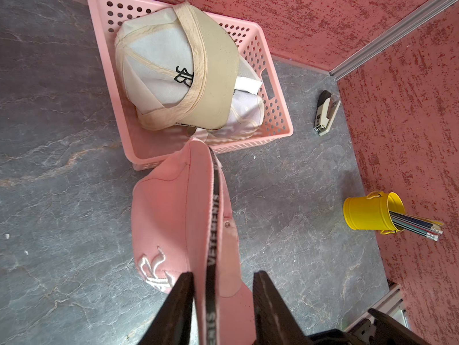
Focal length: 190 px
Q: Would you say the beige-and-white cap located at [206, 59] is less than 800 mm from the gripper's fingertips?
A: Yes
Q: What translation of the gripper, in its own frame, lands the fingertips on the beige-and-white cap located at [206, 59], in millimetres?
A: left by 33; up by 98; forward by 359
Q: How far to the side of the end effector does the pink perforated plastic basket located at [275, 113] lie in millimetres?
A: right by 121
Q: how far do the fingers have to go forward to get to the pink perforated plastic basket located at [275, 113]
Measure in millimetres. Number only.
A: 396
